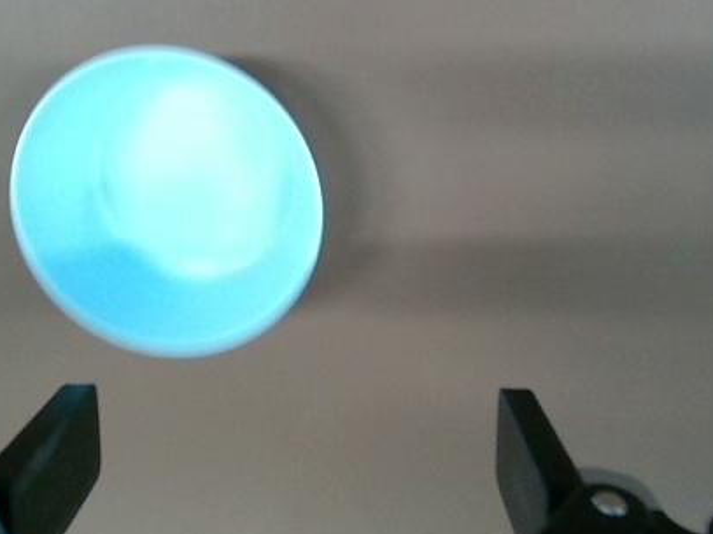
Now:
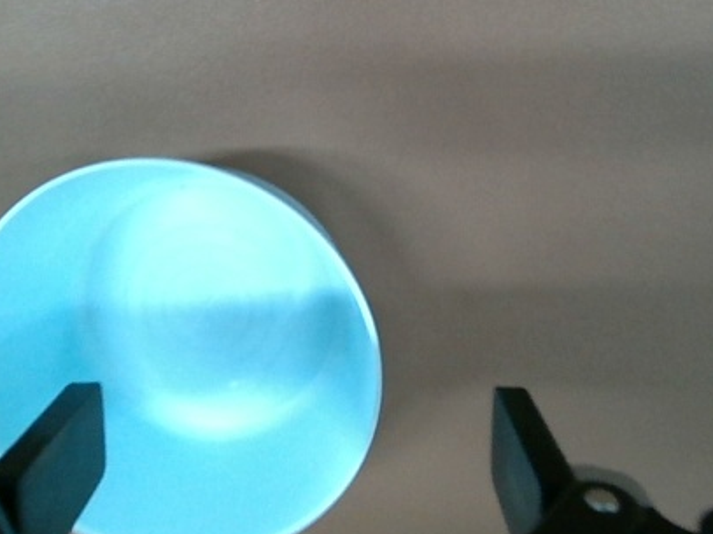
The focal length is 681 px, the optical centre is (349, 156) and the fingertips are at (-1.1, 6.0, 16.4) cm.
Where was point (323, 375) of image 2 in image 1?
[281, 228]
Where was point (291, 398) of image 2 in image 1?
[257, 246]
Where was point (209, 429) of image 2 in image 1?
[193, 272]
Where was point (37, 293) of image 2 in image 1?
[65, 166]
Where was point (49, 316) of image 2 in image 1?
[73, 185]
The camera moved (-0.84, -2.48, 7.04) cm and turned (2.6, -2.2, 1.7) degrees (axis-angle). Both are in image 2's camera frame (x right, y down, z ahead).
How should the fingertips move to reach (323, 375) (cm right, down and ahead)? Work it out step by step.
Match in image 1: (281, 228)
Lens distortion: small
Without the rotation = (281, 228) rotated by (-2.6, 2.2, -1.7) degrees = (310, 261)
Shift in y = 261 - 375 = -114 px
Pixels from centre = 261 - 156 = 105 px
Depth = (focal length · move down - pixels from centre · move ahead) / shift = (681 · (-2.48) - 105 · 7.04) / (-114) = (-1688.88 - 739.2) / (-114) = -2428.08 / (-114) = 21.3 cm
Right of the camera = (x - centre x) · depth / focal length = (323 - 349) · 21.3 / 681 = -0.8 cm
Down from the camera = (y - centre y) · depth / focal length = (375 - 156) · 21.3 / 681 = 6.8 cm
Offset = (right, down, depth) - fingertips = (-0.8, 6.8, 21.3) - (-1.1, 6.0, 16.4) = (0.3, 0.8, 4.9) cm
Is that point where the fingertips would close? no
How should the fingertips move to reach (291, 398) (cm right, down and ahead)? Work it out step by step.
Match in image 1: (257, 246)
Lens distortion: small
Without the rotation = (257, 246) rotated by (-2.6, 2.2, -1.7) degrees = (286, 280)
Shift in y = 280 - 398 = -118 px
Pixels from centre = 280 - 156 = 124 px
Depth = (focal length · move down - pixels from centre · move ahead) / shift = (681 · (-2.48) - 124 · 7.04) / (-118) = (-1688.88 - 872.96) / (-118) = -2561.84 / (-118) = 21.7 cm
Right of the camera = (x - centre x) · depth / focal length = (291 - 349) · 21.7 / 681 = -1.8 cm
Down from the camera = (y - centre y) · depth / focal length = (398 - 156) · 21.7 / 681 = 7.7 cm
Offset = (right, down, depth) - fingertips = (-1.8, 7.7, 21.7) - (-1.1, 6.0, 16.4) = (-0.7, 1.7, 5.3) cm
Is that point where the fingertips would close? no
